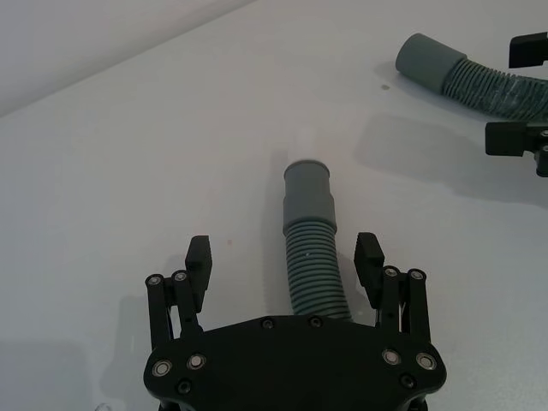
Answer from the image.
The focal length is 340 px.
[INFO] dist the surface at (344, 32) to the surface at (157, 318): 28.9 centimeters.
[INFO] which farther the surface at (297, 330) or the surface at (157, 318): The surface at (157, 318).
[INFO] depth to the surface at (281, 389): 9.2 centimeters.
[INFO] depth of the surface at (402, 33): 30.5 centimeters.
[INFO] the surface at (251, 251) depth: 18.7 centimeters.
